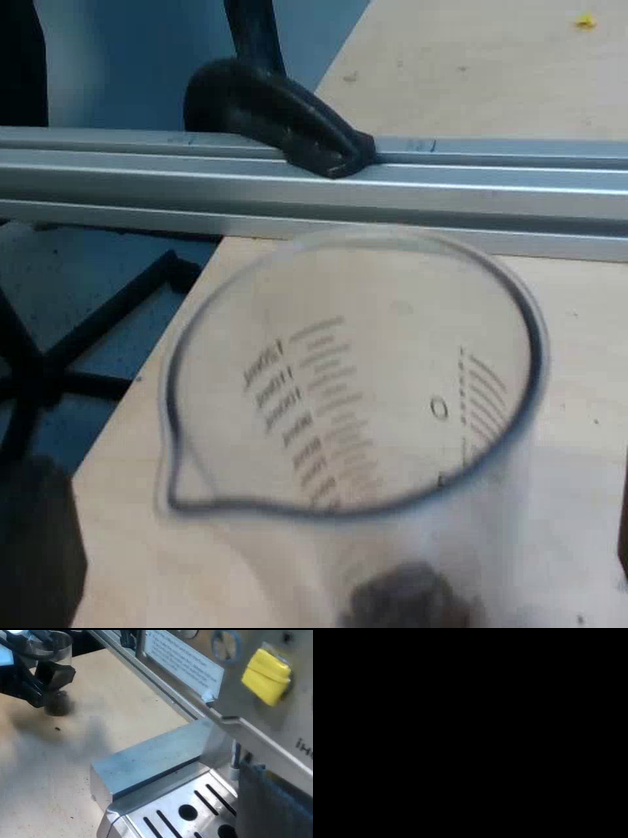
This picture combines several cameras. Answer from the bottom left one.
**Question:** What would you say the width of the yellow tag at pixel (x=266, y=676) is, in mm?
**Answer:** 21

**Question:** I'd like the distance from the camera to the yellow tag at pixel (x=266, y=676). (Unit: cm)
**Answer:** 17.5

